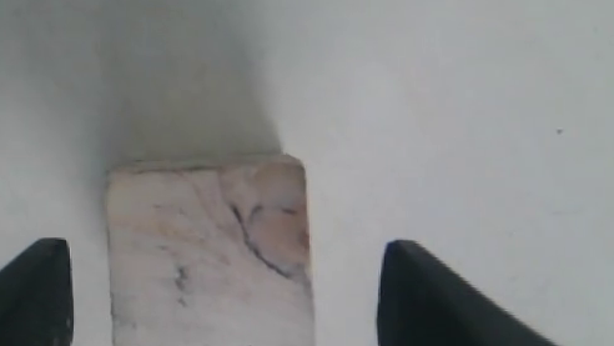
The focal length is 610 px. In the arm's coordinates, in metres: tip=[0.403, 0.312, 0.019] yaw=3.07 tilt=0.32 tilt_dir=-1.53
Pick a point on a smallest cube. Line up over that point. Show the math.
Smallest cube: at (210, 261)
Spot straight below the gripper: (221, 276)
Offset right in the picture ~ -0.002 m
Offset up in the picture ~ 0.003 m
Picture right, in the arm's axes = (cos(yaw), sin(yaw)) = (cos(3.07), sin(3.07)) = (-0.997, 0.072)
Picture up, in the arm's axes = (-sin(yaw), cos(yaw)) = (-0.072, -0.997)
Move = offset right * picture right + offset up * picture up = -0.002 * (-0.997, 0.072) + 0.003 * (-0.072, -0.997) = (0.002, -0.003) m
Target = tip + move = (0.403, 0.312) + (0.002, -0.003) = (0.405, 0.309) m
Length of the move = sqrt(0.002**2 + (-0.003)**2) = 0.004 m
Lined up to begin with (within 0.02 m)? 0.004 < 0.02, so yes
